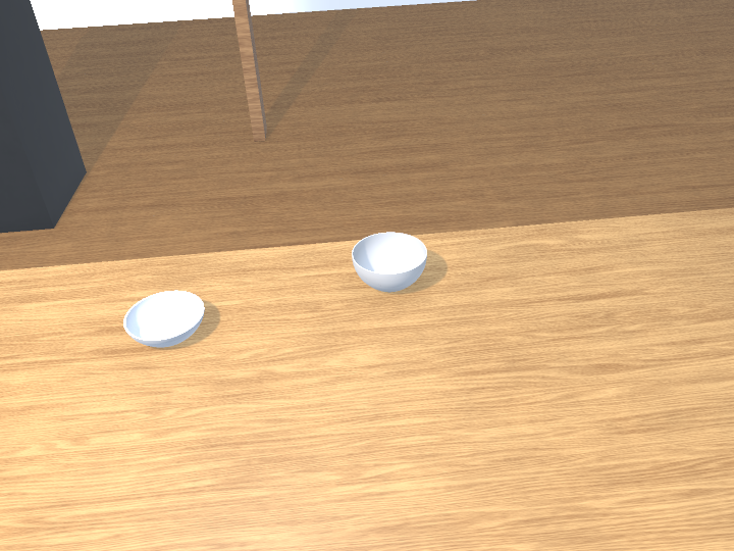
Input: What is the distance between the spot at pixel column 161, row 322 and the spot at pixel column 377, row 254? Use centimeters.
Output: 28
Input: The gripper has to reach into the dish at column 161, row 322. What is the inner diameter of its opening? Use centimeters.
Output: 9
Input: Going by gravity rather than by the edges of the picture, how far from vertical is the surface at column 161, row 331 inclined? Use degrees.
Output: 90
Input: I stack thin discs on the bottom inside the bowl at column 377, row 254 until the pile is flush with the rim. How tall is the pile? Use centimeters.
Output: 4
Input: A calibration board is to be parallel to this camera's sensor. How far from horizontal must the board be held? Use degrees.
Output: 54
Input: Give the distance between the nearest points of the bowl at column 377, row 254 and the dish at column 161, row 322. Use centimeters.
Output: 19
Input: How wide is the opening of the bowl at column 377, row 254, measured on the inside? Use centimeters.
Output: 9
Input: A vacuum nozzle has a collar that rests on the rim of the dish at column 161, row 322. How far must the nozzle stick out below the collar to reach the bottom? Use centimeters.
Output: 2
